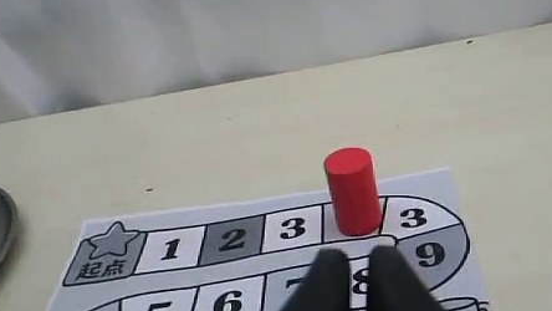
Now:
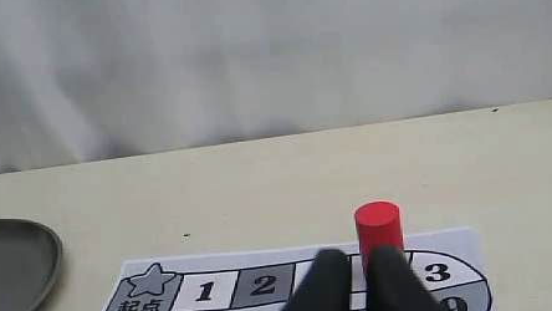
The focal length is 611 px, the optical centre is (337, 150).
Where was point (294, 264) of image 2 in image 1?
[263, 216]
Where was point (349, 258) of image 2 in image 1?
[322, 208]
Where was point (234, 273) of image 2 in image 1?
[200, 228]
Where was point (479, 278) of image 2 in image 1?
[456, 221]
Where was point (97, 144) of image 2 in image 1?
[50, 97]
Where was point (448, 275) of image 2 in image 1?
[424, 220]
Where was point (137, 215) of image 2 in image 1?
[96, 171]
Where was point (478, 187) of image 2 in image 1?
[453, 125]
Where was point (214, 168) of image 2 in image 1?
[176, 117]
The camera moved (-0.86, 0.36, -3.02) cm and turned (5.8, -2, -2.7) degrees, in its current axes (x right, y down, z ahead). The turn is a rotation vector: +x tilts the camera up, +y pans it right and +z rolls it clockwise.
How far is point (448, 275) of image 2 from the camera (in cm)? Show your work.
Match in image 1: (424, 220)
Lens distortion: small
With the camera's turn undone = (424, 220) rotated by (-5.8, 2, 2.7) degrees = (443, 289)
Disparity in y = 289 − 275 = 14 px
Pixels from centre = 289 − 150 = 139 px
Depth = (focal length × move down − pixels from centre × move ahead) ÷ disparity = (611 × 0.36 − 139 × (-3.02)) ÷ 14 = (219.96 − (-419.78)) ÷ 14 = 639.74 ÷ 14 = 45.7 cm
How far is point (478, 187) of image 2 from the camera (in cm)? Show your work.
Match in image 1: (453, 125)
Lens distortion: small
With the camera's turn undone = (453, 125) rotated by (-5.8, 2, 2.7) degrees = (475, 193)
Disparity in y = 193 − 187 = 6 px, too small to triangulate
Depth by eye ≈ 57.0 cm
